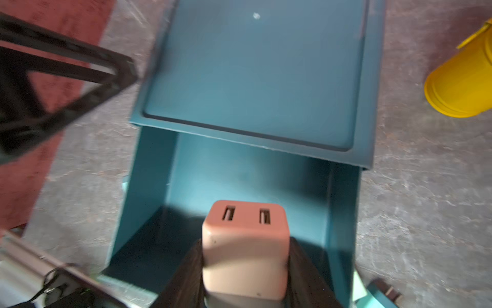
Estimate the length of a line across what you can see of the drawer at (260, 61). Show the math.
True size ≈ 17.9 cm
Opposite edges: (156, 42), (378, 84)
Apparent size = √((378 - 156)² + (84 - 42)²) = 226 px
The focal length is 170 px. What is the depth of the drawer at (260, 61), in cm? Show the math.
Distance = focal length × true size / apparent size = 170 × 17.9 / 226 = 13.5 cm
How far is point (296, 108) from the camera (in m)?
0.12
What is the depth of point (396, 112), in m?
0.31
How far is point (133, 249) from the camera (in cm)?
16.8
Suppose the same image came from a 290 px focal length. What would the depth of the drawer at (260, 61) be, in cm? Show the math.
Distance = focal length × true size / apparent size = 290 × 17.9 / 226 = 23.0 cm
